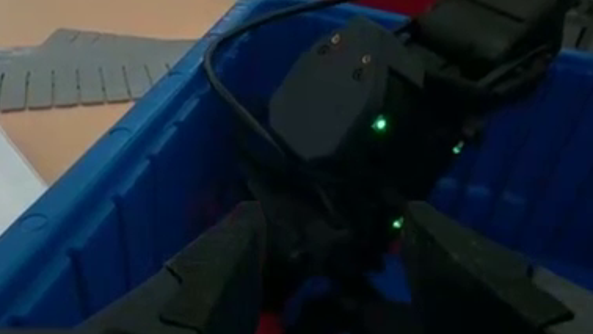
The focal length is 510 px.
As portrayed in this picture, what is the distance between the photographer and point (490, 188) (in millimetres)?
397

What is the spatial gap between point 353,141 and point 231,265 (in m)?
0.175

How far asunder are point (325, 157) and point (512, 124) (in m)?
0.189

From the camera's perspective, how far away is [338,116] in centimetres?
24.6

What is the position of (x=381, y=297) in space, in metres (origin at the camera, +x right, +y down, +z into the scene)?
(0.050, 0.076, 0.304)

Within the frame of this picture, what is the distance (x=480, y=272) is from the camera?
75 mm

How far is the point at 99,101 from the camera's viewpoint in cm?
65.1

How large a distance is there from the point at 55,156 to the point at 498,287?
559 millimetres

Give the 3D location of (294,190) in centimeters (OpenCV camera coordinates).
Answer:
(-0.1, 1.3, 28.7)

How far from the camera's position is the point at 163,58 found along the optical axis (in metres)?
0.770

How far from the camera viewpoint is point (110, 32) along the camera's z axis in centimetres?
83.2

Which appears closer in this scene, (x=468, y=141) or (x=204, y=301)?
(x=204, y=301)

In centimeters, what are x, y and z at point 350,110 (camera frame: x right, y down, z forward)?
(2.6, -2.7, 24.3)

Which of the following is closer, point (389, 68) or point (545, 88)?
point (389, 68)

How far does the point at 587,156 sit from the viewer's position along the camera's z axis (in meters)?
0.364

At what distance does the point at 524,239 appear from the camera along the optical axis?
0.412m

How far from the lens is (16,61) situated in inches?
27.84

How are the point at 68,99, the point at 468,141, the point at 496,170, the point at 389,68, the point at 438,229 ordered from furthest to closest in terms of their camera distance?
the point at 68,99 → the point at 496,170 → the point at 468,141 → the point at 389,68 → the point at 438,229

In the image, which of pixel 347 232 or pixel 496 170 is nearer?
pixel 347 232

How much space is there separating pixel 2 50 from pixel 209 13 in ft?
1.215

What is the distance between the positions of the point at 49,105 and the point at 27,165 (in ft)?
0.467

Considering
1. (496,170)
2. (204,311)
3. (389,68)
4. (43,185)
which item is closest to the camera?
(204,311)

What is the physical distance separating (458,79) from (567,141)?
13.5cm
